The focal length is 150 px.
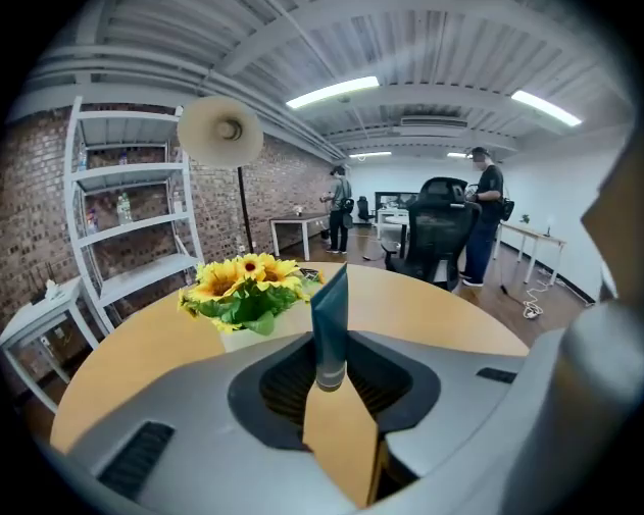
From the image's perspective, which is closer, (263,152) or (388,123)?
(263,152)

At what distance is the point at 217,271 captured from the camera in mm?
202

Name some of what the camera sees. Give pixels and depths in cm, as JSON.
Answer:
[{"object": "teal tube", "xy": [330, 322], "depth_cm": 8.3}]

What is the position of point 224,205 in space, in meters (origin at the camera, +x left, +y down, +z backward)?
(1.395, -0.730, -1.916)

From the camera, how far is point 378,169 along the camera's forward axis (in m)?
4.306

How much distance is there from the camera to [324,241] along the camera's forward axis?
3904 millimetres

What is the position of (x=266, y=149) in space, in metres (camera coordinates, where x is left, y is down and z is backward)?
(1.024, -1.981, -2.387)

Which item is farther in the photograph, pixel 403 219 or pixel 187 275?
pixel 403 219

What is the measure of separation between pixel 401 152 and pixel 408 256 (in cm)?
470.2

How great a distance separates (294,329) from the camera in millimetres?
304

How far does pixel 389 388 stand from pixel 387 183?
17.448ft

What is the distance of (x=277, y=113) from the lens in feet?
6.370

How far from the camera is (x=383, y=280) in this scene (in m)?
0.479

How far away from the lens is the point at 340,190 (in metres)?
2.615

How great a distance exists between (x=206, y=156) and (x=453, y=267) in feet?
4.453

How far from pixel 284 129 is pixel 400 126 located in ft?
8.080

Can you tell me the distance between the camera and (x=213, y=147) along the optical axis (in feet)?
0.717

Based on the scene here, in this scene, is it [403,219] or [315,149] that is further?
[315,149]
